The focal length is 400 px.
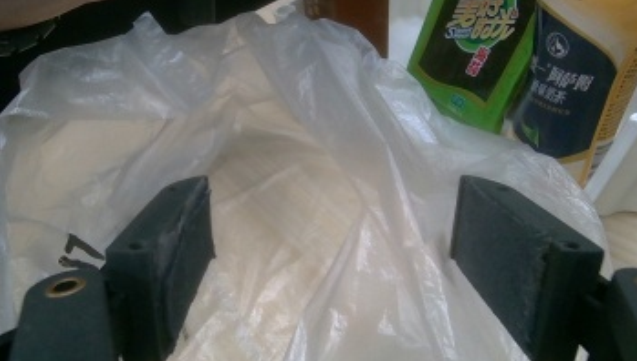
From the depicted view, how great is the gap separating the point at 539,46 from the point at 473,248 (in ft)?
0.526

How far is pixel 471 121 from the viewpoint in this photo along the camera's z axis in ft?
0.947

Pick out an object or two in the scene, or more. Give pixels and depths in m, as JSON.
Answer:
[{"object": "bag", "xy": [294, 194], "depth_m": 0.292}]

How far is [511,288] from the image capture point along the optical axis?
0.273 ft

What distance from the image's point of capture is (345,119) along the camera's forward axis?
0.821ft

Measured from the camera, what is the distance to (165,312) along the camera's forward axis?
0.233 ft

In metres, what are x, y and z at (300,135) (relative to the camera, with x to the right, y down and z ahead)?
(-0.016, -0.037, 0.330)

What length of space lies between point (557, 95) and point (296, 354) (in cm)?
19.5

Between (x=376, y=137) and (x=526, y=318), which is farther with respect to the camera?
(x=376, y=137)

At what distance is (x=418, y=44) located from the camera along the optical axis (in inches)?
13.03

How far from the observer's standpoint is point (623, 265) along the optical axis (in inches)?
8.86

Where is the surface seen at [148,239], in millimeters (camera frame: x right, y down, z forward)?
(-31, 11, 70)

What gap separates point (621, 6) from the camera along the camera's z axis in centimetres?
17.2

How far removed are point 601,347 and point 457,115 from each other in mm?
250

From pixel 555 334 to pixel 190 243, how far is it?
0.073 metres

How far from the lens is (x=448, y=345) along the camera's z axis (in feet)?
0.661

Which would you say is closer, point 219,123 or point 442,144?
point 442,144

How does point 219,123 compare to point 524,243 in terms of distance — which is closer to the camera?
point 524,243
